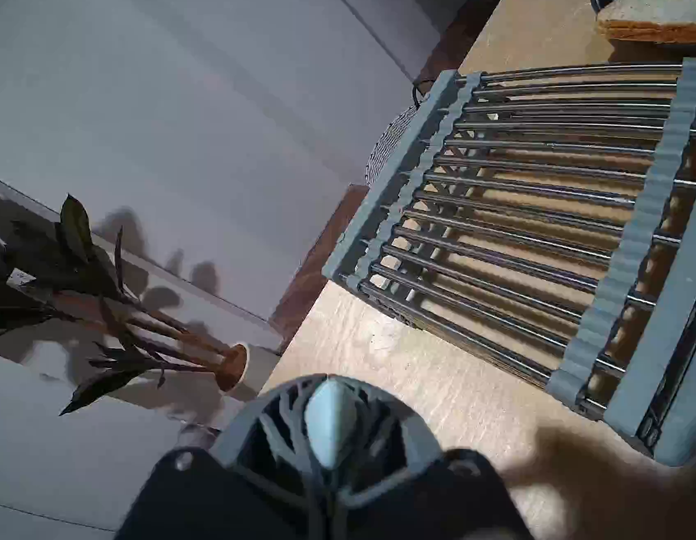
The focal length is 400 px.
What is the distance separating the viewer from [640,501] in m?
0.193

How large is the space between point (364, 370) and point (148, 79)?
1.483 metres

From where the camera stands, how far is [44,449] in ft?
4.792

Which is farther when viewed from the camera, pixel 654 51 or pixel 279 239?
pixel 279 239

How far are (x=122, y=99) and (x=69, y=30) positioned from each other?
30.0 cm

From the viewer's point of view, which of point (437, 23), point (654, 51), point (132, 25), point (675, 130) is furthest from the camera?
point (437, 23)

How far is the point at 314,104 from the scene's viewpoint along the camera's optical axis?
159.1 cm

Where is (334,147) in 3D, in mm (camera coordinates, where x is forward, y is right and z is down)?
(1695, -56, -523)

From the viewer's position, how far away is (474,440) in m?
0.277

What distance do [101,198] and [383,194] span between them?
144.1 centimetres

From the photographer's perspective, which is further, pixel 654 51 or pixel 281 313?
pixel 281 313

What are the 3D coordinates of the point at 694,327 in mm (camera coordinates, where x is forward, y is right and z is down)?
(198, 193, 32)

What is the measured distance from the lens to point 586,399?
18.3 centimetres

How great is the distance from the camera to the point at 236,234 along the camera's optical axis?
1722mm

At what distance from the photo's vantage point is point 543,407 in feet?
0.842

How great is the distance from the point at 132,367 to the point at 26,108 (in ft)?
3.147

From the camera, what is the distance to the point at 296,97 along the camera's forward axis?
1.542 metres

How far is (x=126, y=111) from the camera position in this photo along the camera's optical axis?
136.5cm

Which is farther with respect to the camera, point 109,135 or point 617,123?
point 109,135

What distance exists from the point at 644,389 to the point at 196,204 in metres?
1.656

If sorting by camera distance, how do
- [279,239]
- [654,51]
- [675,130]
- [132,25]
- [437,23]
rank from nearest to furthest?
[675,130] < [654,51] < [132,25] < [279,239] < [437,23]

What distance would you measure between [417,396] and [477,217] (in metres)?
0.171

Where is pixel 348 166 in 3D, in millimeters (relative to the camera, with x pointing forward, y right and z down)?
(1765, 6, -459)
